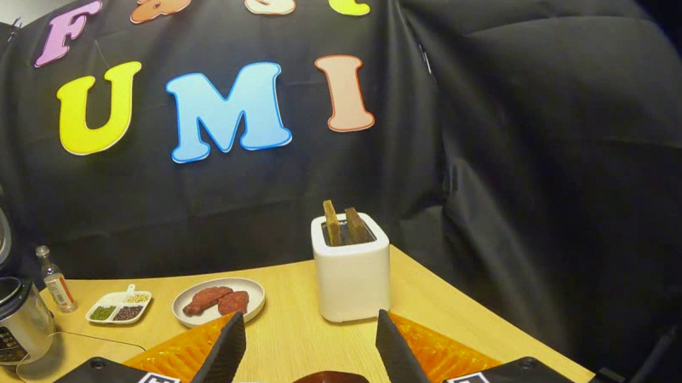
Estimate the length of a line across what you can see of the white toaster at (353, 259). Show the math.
Physical span ≈ 11.4 cm
Opposite edges: (316, 264), (389, 256)
Apparent span = √((389 − 316)² + (264 − 256)²) = 73 px
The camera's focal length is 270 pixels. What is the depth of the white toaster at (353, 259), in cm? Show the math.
Depth = focal length × physical span / apparent span = 270 × 11.4 / 73 = 42.2 cm
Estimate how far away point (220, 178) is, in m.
0.819
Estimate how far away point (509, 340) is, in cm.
26.9
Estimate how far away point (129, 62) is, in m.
0.659
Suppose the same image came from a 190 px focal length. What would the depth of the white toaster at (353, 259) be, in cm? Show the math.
Depth = focal length × physical span / apparent span = 190 × 11.4 / 73 = 29.7 cm
